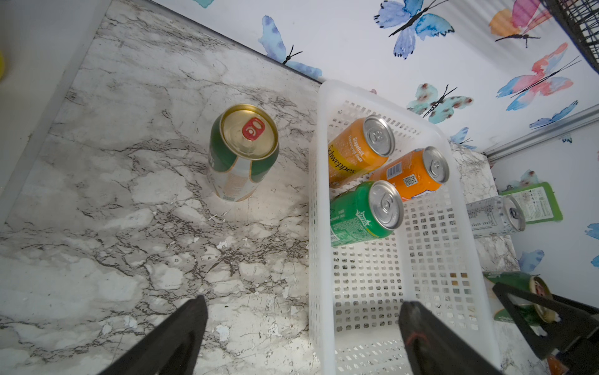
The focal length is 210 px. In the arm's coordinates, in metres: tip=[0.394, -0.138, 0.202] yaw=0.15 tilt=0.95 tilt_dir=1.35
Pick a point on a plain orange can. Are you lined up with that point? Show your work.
Plain orange can: pixel (360, 149)
Spot straight below the gripper: (231, 294)
Gap right in the picture ≈ 0.112 m
Gap up in the picture ≈ 0.150 m
Picture right, in the arm's axes = (cos(yaw), sin(yaw)) = (cos(0.15), sin(0.15)) = (0.989, 0.149)
Picture up, in the arm's axes = (-sin(yaw), cos(yaw)) = (-0.149, 0.989)
Move = gap right × picture right + gap up × picture up = 0.112 × (0.989, 0.149) + 0.150 × (-0.149, 0.989) = (0.088, 0.165) m
Goal = tip + move = (0.394, -0.138) + (0.088, 0.165) = (0.482, 0.027) m
Distance to move = √(0.088² + 0.165²) = 0.187 m
Lined up (within 0.02 m)? 0.187 ≥ 0.02, so no
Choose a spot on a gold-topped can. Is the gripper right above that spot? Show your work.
Gold-topped can: pixel (244, 134)
Spot straight below the gripper: (231, 294)
Gap right in the picture ≈ -0.024 m (as if seen from straight overhead; perspective puts the point's pixel right of the landing spot)
Gap up in the picture ≈ 0.126 m
Picture right, in the arm's axes = (cos(yaw), sin(yaw)) = (cos(0.15), sin(0.15)) = (0.989, 0.149)
Picture up, in the arm's axes = (-sin(yaw), cos(yaw)) = (-0.149, 0.989)
Move = gap right × picture right + gap up × picture up = -0.024 × (0.989, 0.149) + 0.126 × (-0.149, 0.989) = (-0.043, 0.121) m
Goal = tip + move = (0.394, -0.138) + (-0.043, 0.121) = (0.351, -0.017) m
Distance to move = √((-0.043)² + 0.121²) = 0.128 m
Lined up (within 0.02 m)? 0.128 ≥ 0.02, so no
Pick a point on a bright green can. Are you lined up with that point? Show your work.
Bright green can: pixel (367, 210)
Spot straight below the gripper: (231, 294)
Gap right in the picture ≈ 0.109 m
Gap up in the picture ≈ 0.079 m
Picture right, in the arm's axes = (cos(yaw), sin(yaw)) = (cos(0.15), sin(0.15)) = (0.989, 0.149)
Picture up, in the arm's axes = (-sin(yaw), cos(yaw)) = (-0.149, 0.989)
Move = gap right × picture right + gap up × picture up = 0.109 × (0.989, 0.149) + 0.079 × (-0.149, 0.989) = (0.096, 0.094) m
Goal = tip + move = (0.394, -0.138) + (0.096, 0.094) = (0.490, -0.044) m
Distance to move = √(0.096² + 0.094²) = 0.134 m
Lined up (within 0.02 m)? 0.134 ≥ 0.02, so no
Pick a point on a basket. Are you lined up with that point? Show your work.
Basket: pixel (423, 264)
Spot straight below the gripper: (231, 294)
Gap right in the picture ≈ 0.296 m
Gap up in the picture ≈ 0.038 m
Picture right, in the arm's axes = (cos(yaw), sin(yaw)) = (cos(0.15), sin(0.15)) = (0.989, 0.149)
Picture up, in the arm's axes = (-sin(yaw), cos(yaw)) = (-0.149, 0.989)
Move = gap right × picture right + gap up × picture up = 0.296 × (0.989, 0.149) + 0.038 × (-0.149, 0.989) = (0.287, 0.082) m
Goal = tip + move = (0.394, -0.138) + (0.287, 0.082) = (0.681, -0.056) m
Distance to move = √(0.287² + 0.082²) = 0.298 m
Lined up (within 0.02 m)? 0.298 ≥ 0.02, so no
